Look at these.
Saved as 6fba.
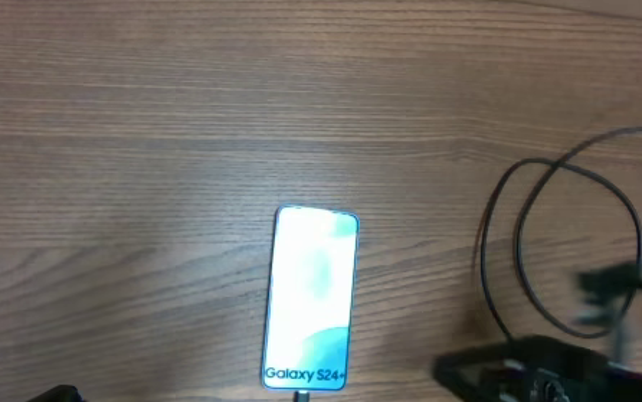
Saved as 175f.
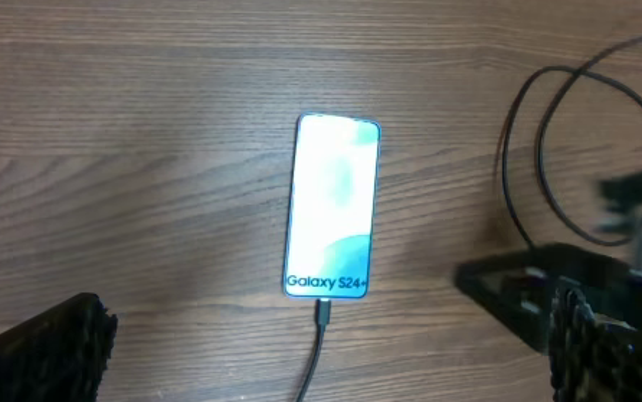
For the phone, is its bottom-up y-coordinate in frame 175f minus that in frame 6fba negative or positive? positive
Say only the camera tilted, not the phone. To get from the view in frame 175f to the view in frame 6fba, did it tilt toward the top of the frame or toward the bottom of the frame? toward the top of the frame
